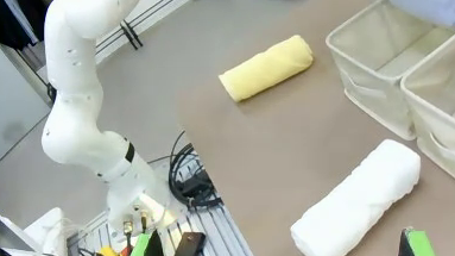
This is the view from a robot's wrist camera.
Measure the white roll near 334,226 for me, longest side. [m] Roughly is fine.
Answer: 0.22 m
The white roll near 334,226 width in m? Roughly is fine.
Answer: 0.08 m
The yellow roll near 286,60: how long in m? Roughly is fine.
Answer: 0.21 m
is the yellow roll near 286,60 over 0.17 m wide
Answer yes or no.
Answer: No
distance the yellow roll near 286,60 and the white roll near 334,226
[m] Roughly is fine.
Answer: 0.48 m
